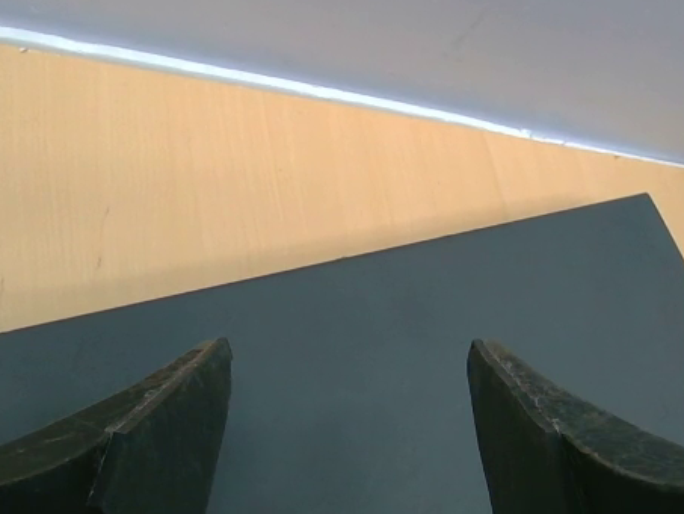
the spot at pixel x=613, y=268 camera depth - 333 millimeters.
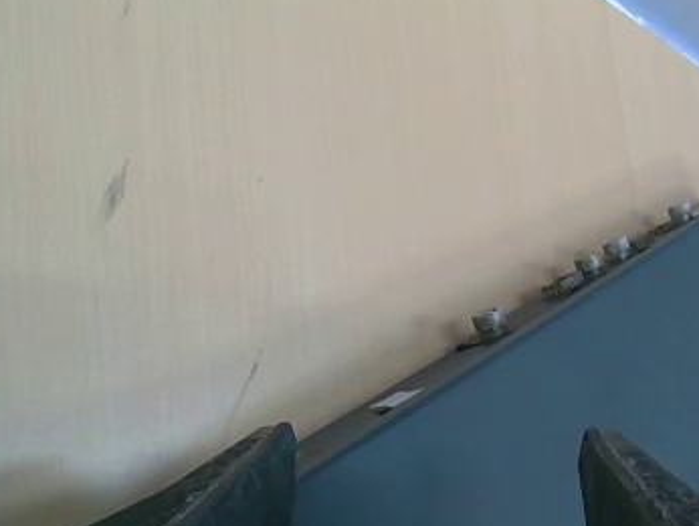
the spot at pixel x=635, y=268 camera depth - 262 millimeters.
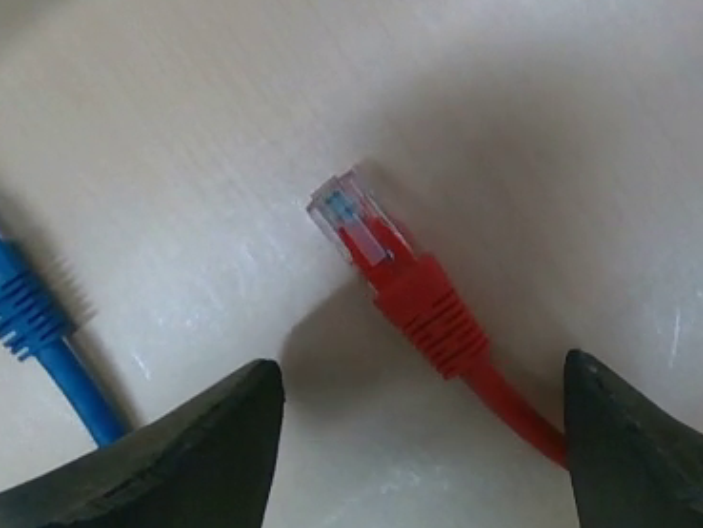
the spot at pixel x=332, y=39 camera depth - 145 millimeters.
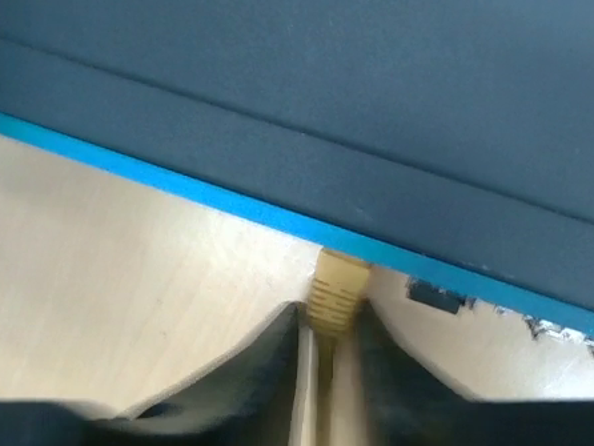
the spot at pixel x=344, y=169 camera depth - 109 millimeters.
